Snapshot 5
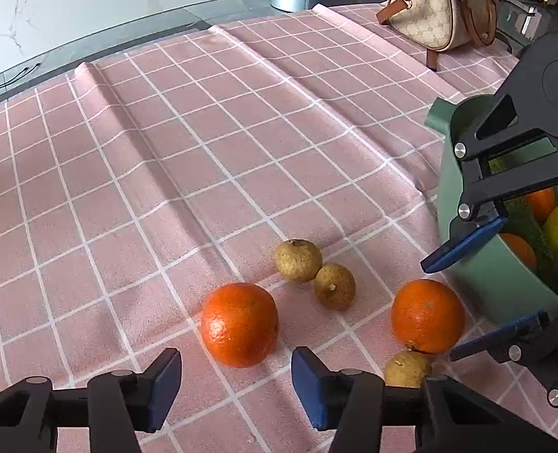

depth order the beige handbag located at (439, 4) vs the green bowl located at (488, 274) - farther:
the beige handbag
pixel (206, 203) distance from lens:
26.6 centimeters
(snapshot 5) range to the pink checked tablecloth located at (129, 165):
28.2 centimeters
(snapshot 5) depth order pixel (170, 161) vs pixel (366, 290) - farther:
pixel (170, 161)
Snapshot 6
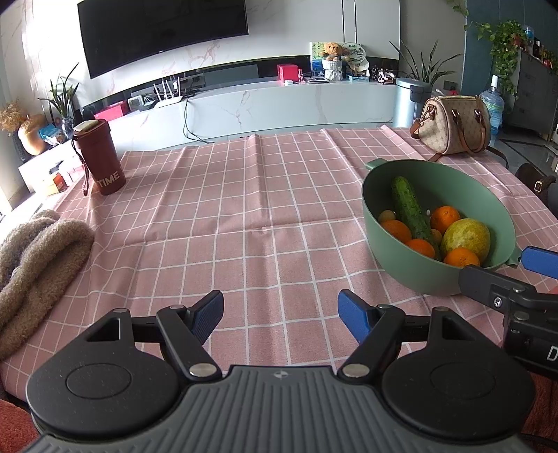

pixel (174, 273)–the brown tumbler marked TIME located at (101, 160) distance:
32.7 centimeters
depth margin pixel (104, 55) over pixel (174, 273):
88.0 centimeters
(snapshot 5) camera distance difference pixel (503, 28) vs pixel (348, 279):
165.4 centimeters
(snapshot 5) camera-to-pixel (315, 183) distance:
28.7 centimeters
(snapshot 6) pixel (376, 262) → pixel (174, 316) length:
25.2 centimeters
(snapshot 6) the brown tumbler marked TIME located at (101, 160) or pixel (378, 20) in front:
the brown tumbler marked TIME located at (101, 160)
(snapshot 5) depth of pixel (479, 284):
19.8 centimeters
